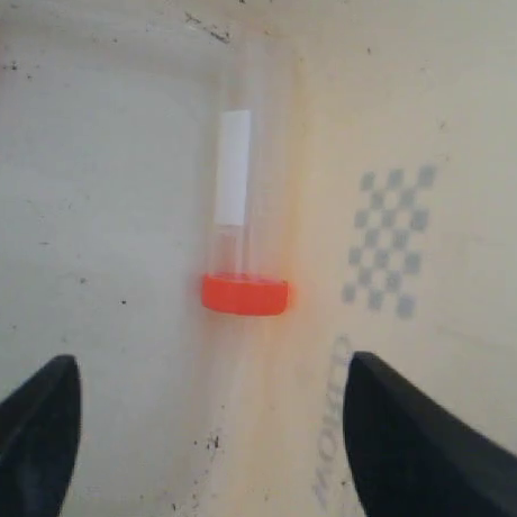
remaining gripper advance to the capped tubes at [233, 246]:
10.9 cm
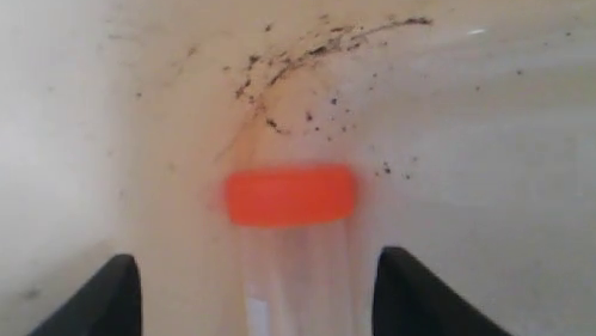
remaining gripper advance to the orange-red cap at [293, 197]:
3.6 cm
